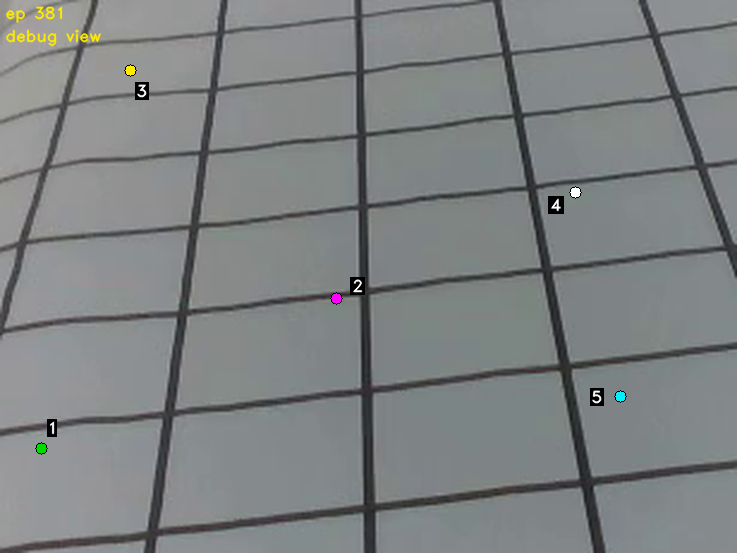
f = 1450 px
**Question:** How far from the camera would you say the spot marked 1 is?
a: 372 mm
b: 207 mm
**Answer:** a

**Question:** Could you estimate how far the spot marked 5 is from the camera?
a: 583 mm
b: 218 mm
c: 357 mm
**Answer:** c

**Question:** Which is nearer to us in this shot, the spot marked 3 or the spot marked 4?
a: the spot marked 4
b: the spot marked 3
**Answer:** a

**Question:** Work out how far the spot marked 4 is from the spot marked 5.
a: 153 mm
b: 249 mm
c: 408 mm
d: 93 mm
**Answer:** d

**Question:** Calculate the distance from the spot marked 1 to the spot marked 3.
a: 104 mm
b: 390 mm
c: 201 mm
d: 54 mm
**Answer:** c

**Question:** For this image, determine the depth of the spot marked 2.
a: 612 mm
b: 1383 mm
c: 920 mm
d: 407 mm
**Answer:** d

